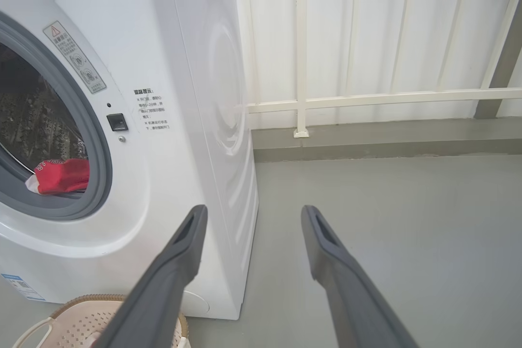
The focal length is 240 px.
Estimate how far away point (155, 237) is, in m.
0.372
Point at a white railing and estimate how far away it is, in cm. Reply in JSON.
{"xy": [482, 93], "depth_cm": 93.0}
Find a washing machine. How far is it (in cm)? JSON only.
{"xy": [97, 81], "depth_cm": 26.8}
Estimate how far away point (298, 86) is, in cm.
95.9
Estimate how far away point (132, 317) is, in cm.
5.3
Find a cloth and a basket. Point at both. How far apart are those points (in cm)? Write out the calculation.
Cloth: at (61, 177), depth ≈ 43.9 cm
Basket: at (78, 322), depth ≈ 45.0 cm
Difference across the image ≈ 28.6 cm
Depth difference = 45.0 - 43.9 = 1.1 cm
Distance = √(difference across the image² + depth difference²) = √(28.6² + 1.1²) = 28.6 cm
